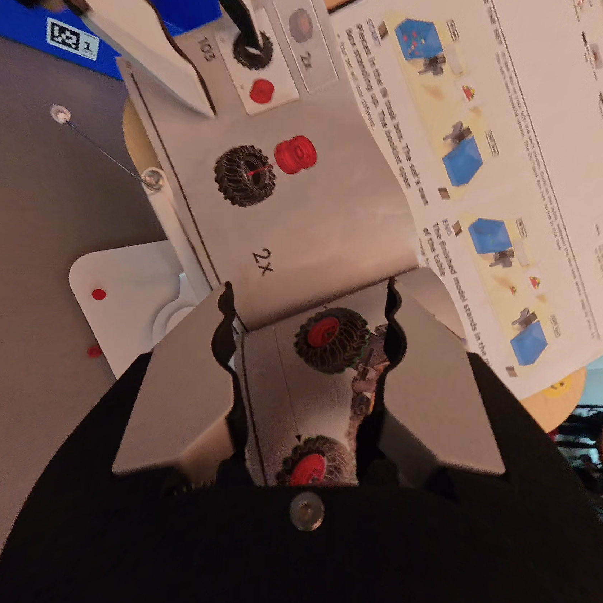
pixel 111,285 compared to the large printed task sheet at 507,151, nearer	the large printed task sheet at 507,151
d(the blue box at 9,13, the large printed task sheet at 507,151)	17 inches
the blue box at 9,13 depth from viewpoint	11 inches
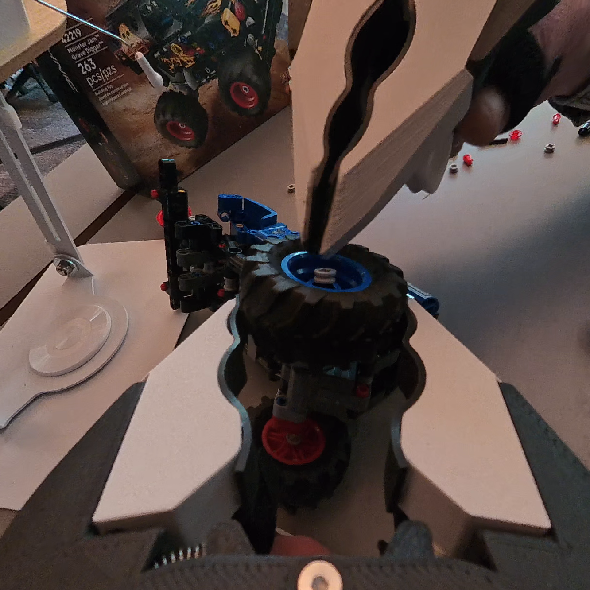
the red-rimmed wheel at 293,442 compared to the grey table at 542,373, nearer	the red-rimmed wheel
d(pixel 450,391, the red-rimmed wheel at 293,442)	3 inches
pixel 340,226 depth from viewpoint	4 inches
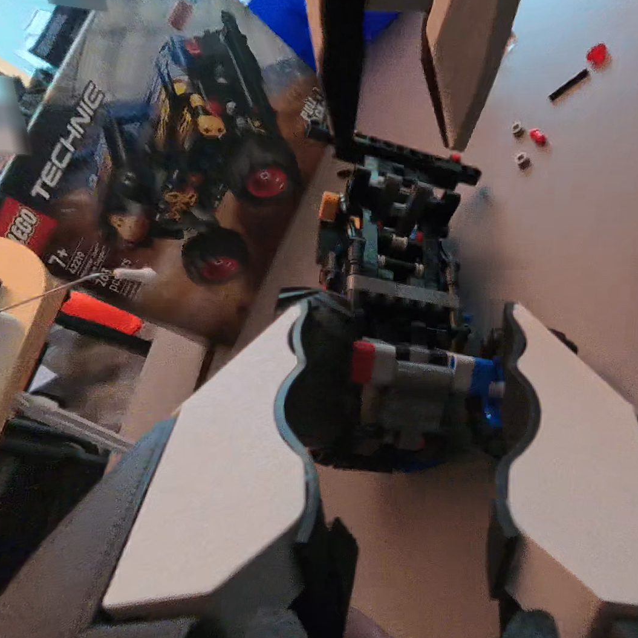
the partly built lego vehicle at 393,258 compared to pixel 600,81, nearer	the partly built lego vehicle at 393,258
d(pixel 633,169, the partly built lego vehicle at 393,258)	5 inches
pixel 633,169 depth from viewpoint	8 inches
